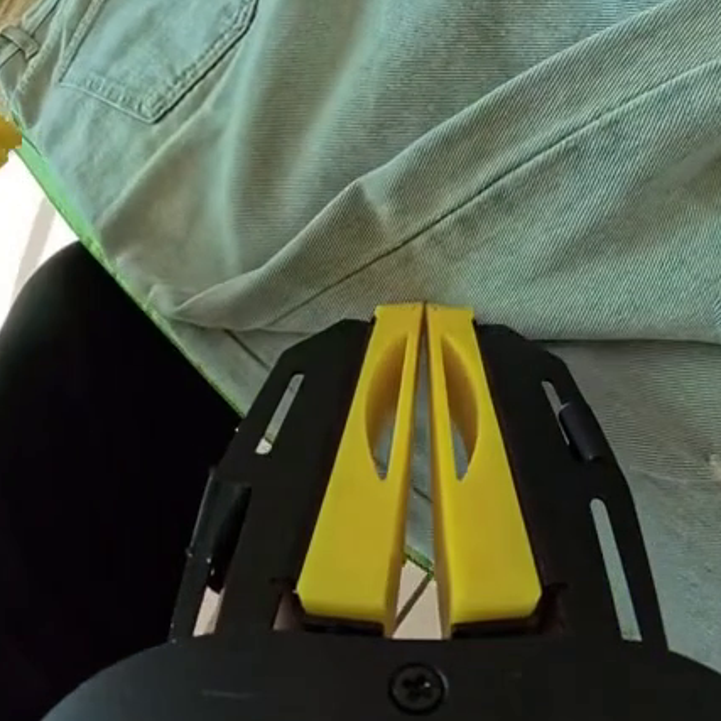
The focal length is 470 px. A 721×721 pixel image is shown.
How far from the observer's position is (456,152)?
0.13 m

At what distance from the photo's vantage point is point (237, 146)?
184mm

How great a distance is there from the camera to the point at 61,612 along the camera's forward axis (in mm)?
212

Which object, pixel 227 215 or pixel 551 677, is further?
pixel 227 215

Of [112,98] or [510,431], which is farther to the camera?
[112,98]

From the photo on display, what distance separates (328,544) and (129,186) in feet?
0.74

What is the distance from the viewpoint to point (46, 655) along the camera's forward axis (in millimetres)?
196

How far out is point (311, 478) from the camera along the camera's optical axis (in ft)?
0.26

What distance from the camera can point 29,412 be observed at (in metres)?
0.23

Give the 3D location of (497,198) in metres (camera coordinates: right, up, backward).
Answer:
(0.040, 0.048, -0.131)

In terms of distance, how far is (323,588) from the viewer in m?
0.06

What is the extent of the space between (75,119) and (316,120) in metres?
0.19

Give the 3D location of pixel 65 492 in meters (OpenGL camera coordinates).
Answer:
(-0.165, -0.074, -0.233)

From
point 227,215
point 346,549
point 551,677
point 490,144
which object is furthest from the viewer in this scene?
point 227,215

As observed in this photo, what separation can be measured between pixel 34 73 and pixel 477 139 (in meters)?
0.33

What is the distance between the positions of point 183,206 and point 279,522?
0.620ft

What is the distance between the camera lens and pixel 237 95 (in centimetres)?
18.6

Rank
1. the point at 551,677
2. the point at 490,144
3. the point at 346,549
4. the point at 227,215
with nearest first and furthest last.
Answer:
the point at 551,677
the point at 346,549
the point at 490,144
the point at 227,215

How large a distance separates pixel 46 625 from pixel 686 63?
356 mm

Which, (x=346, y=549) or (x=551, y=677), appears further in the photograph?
(x=346, y=549)

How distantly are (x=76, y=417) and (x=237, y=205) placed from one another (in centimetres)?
15.7

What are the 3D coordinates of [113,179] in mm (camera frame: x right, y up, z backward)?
(-139, 97, -234)

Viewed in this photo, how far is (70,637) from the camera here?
0.688ft
